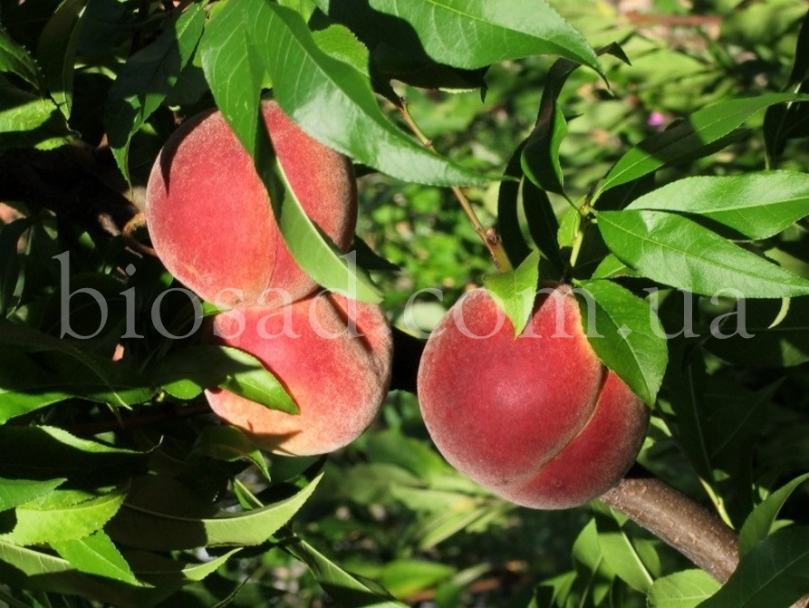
**Need the cluster of peaches near (345,341)'s length.
Options: 17.4 centimeters | 4.3 centimeters | 8.7 centimeters**
17.4 centimeters

**how wide the brown branch near (678,523) is in cm?**
1.7 centimeters.

**For a 4 centimeters opening, is the ripe peach near (528,402) narrow enough?
Options: No | Yes**
No

**Tell me how far it is between the ripe peach near (528,402) and the green leaf near (194,518).
Options: 5.9 centimeters | 3.1 centimeters | 11.2 centimeters**
11.2 centimeters

